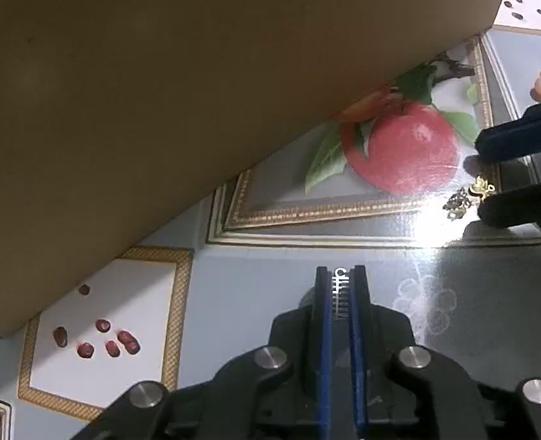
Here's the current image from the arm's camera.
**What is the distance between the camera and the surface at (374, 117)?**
From the viewpoint of this photo, the surface at (374, 117) is 16.1 cm away.

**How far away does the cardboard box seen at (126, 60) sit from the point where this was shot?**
From the viewpoint of this photo, the cardboard box seen at (126, 60) is 8.1 cm away.

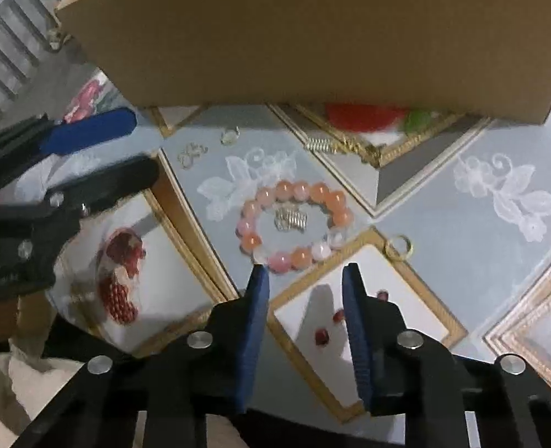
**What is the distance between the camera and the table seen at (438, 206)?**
From the viewpoint of this photo, the table seen at (438, 206) is 14.6 cm away.

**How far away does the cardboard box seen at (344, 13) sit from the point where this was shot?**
From the viewpoint of this photo, the cardboard box seen at (344, 13) is 12.0 cm away.

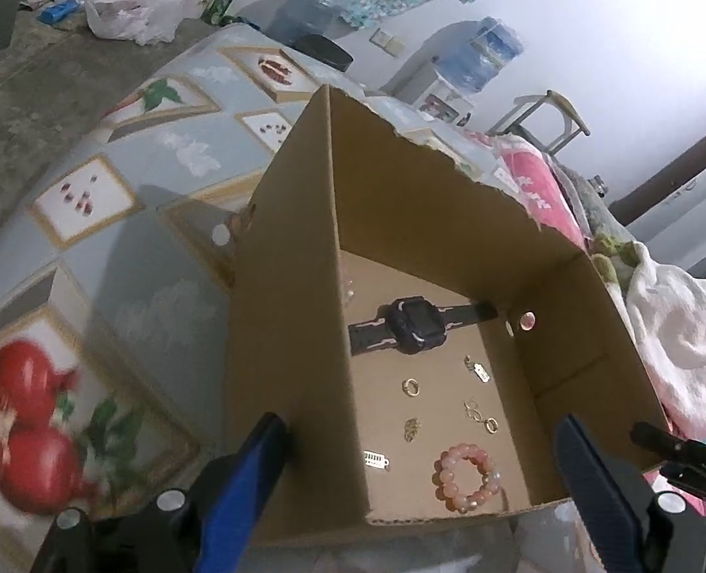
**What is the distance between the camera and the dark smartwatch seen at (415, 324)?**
From the viewpoint of this photo, the dark smartwatch seen at (415, 324) is 28.8 cm away.

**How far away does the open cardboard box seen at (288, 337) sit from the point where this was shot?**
From the viewpoint of this photo, the open cardboard box seen at (288, 337) is 14.0 cm away.

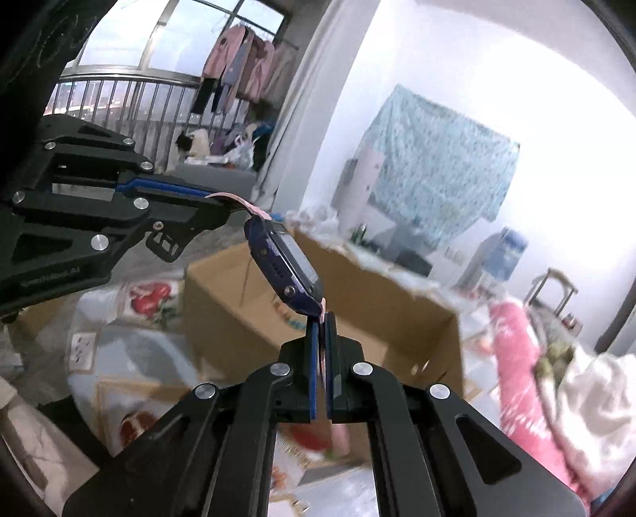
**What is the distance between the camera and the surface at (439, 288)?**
From the viewpoint of this photo, the surface at (439, 288) is 59.7 cm away.

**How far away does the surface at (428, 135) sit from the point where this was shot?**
From the viewpoint of this photo, the surface at (428, 135) is 166.7 cm away.

